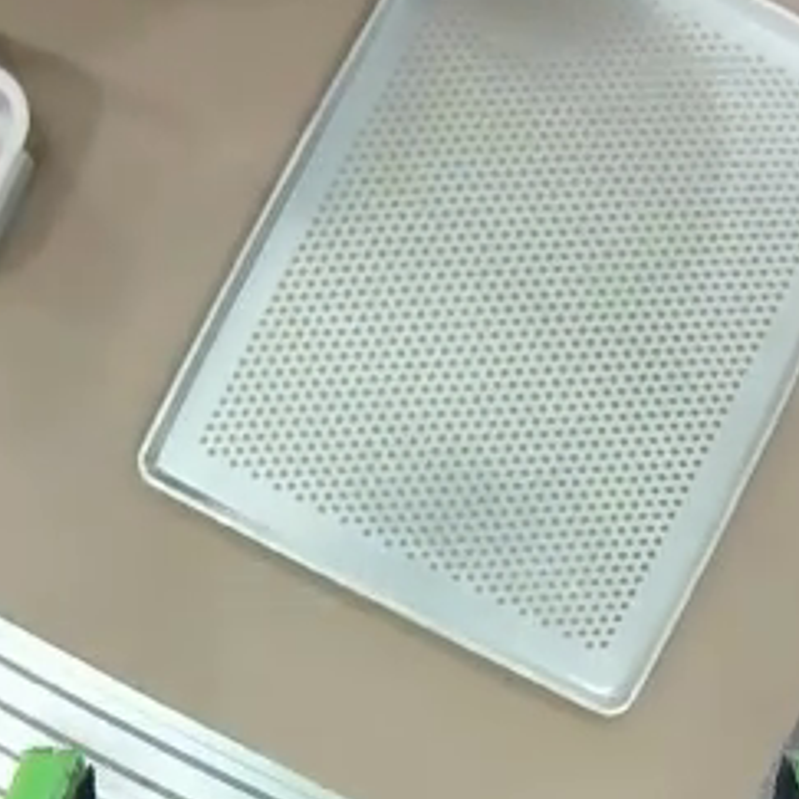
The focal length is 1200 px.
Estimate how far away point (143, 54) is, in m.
0.66
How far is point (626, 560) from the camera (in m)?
0.66
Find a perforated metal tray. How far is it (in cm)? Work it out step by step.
Position in the image: (498, 356)
Edges: (294, 157), (778, 410)
Size in pixels = √((778 − 294)² + (410 − 157)²) = 546 px
Actual size ≈ 30.6 cm
Distance from the camera = focal length × actual size / size in pixels = 1200 × 30.6 / 546 = 67.3 cm
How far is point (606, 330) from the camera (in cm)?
65.5
